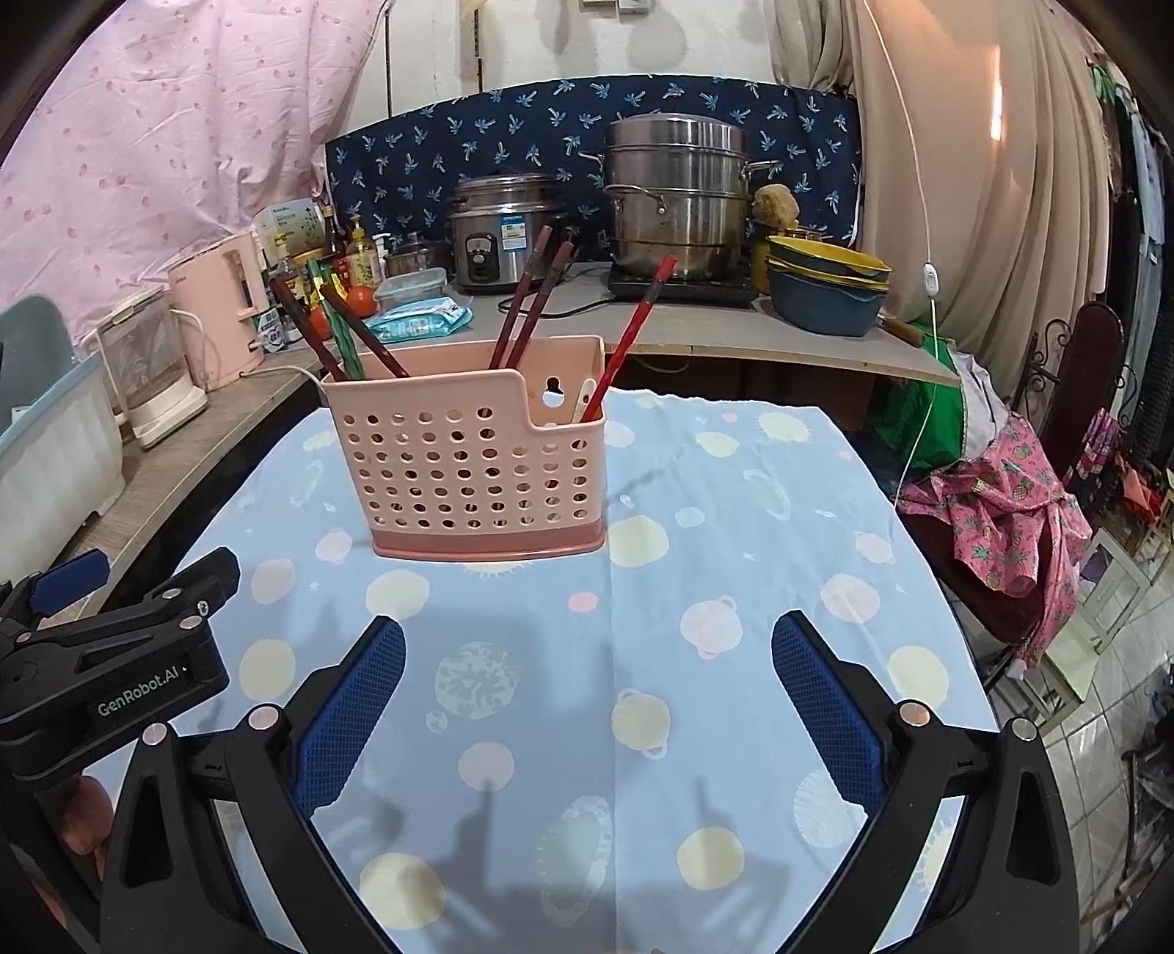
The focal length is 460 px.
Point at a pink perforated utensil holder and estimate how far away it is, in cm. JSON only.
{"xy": [462, 465], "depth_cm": 28.4}
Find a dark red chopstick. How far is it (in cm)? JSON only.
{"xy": [670, 263], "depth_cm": 27.7}
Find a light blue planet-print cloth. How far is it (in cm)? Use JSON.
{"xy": [588, 766], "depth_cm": 20.9}
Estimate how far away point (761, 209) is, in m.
0.76
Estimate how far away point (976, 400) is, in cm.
69.0
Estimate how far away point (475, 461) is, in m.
0.28
